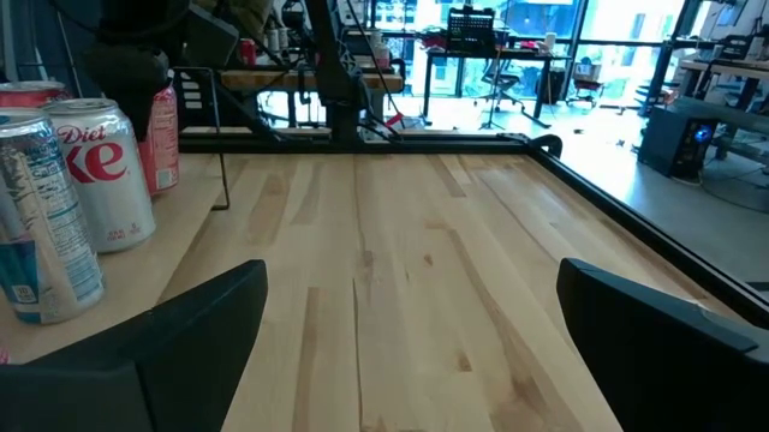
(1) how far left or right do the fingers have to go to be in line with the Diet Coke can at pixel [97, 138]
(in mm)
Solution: 224 millimeters to the left
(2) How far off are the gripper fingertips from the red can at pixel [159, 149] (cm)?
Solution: 38.5 centimeters
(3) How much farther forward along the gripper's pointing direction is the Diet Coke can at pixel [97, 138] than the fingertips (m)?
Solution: 0.197 meters
